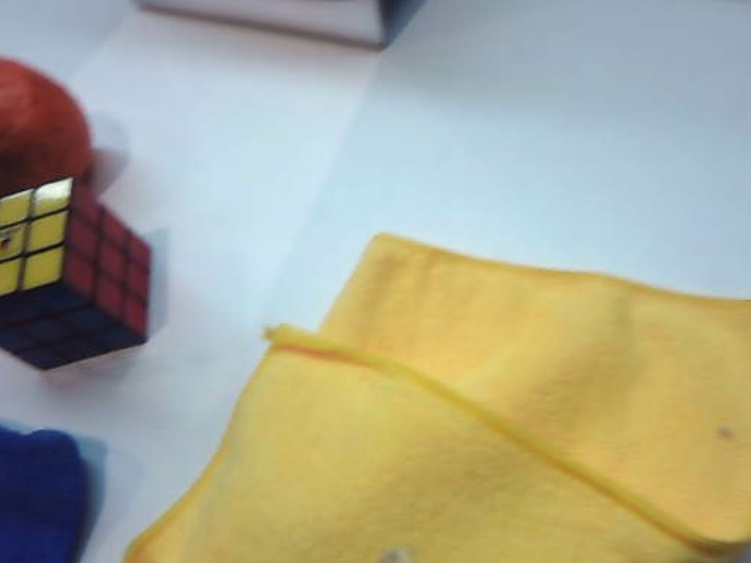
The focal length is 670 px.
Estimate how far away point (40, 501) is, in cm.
26.6
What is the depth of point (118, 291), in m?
0.300
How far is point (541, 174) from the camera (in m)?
0.308
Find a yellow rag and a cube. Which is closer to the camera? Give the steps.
Yellow rag: pixel (562, 434), depth ~ 23.8 cm
Cube: pixel (55, 272), depth ~ 26.7 cm
Comparison: 23.8 < 26.7
Closer: yellow rag
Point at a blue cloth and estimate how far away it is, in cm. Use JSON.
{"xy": [22, 484], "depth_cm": 26.6}
